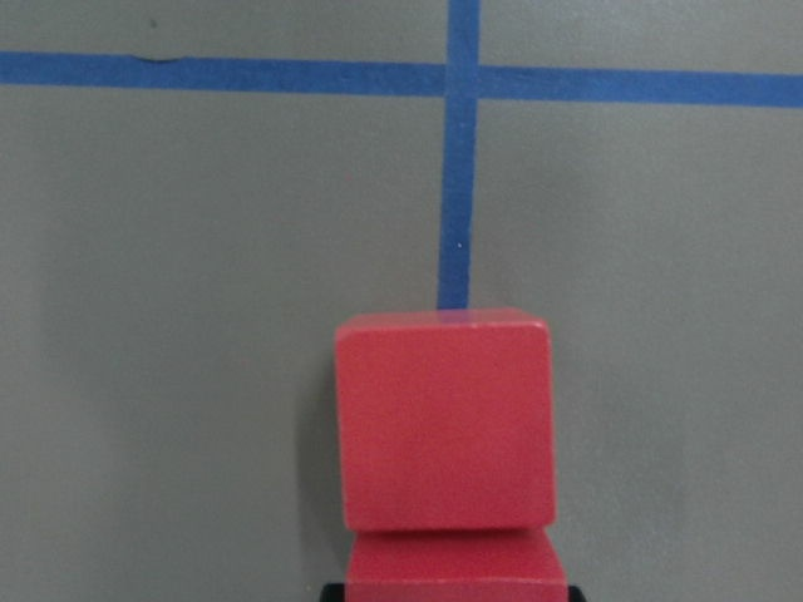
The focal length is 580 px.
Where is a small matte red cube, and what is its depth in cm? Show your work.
Pixel: (452, 568)
Opposite edges: (350, 565), (560, 565)
Apparent size = 560 - 350 = 210 px
Actual size ≈ 4.7 cm
Depth = focal length · actual size / apparent size = 580 · 4.7 / 210 = 13.0 cm
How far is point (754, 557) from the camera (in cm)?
18.9
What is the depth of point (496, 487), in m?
0.136
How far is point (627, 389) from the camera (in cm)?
18.6
